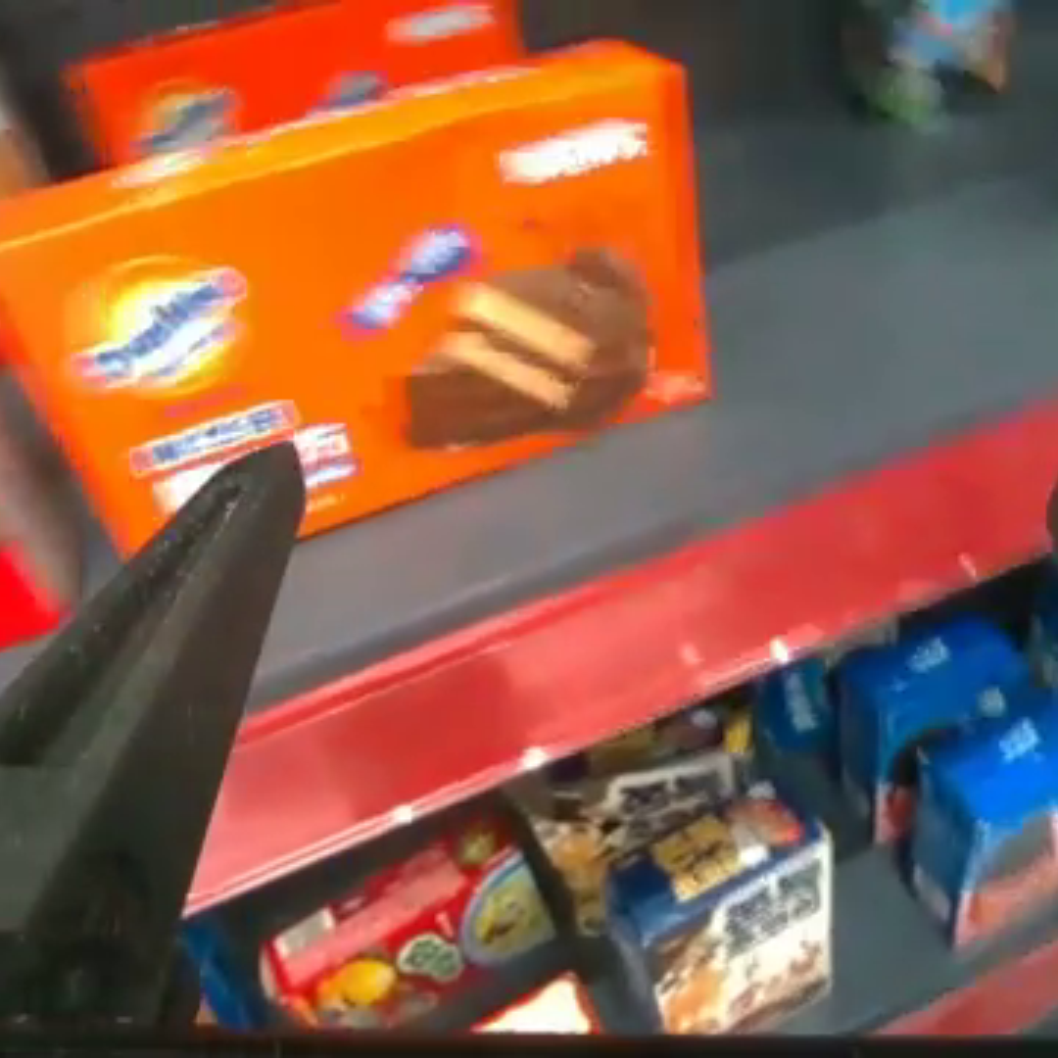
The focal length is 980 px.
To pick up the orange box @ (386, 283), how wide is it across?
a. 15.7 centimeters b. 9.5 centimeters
b. 9.5 centimeters
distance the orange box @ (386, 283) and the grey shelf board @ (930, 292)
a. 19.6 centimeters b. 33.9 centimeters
a. 19.6 centimeters
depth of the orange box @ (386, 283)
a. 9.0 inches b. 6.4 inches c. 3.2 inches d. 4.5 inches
a. 9.0 inches
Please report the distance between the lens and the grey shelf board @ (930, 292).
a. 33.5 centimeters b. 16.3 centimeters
a. 33.5 centimeters
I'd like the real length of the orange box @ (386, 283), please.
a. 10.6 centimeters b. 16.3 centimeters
b. 16.3 centimeters
